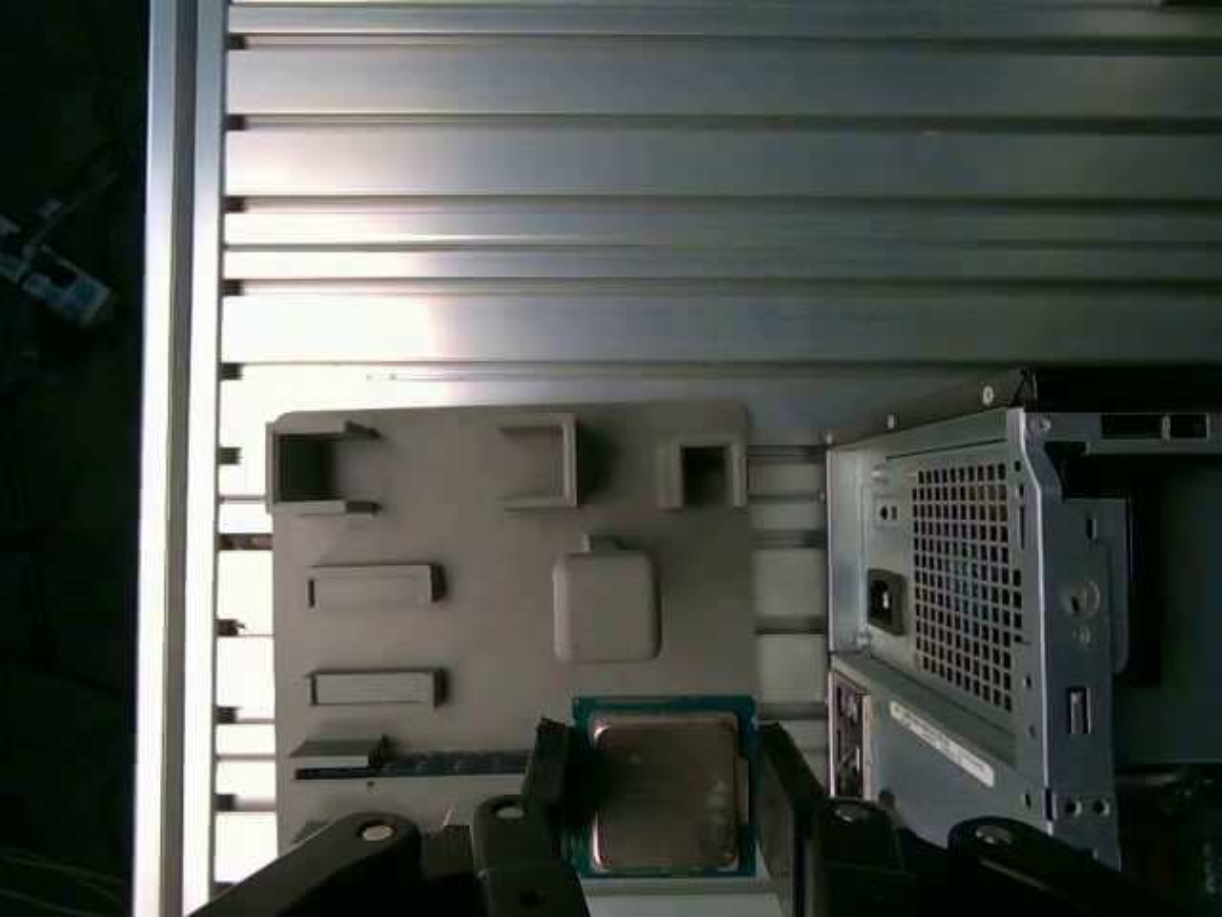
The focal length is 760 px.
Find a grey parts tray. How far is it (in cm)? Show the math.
Position in the image: (489, 564)
Edges: (275, 628), (750, 613)
Span in the image = sqrt((750 - 275)**2 + (628 - 613)**2) = 475 px
Physical span ~ 21.5 cm
Depth = focal length * physical span / span in the image = 760 * 21.5 / 475 = 34.4 cm
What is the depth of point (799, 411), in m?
0.35
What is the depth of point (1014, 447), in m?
0.19
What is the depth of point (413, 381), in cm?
35.2
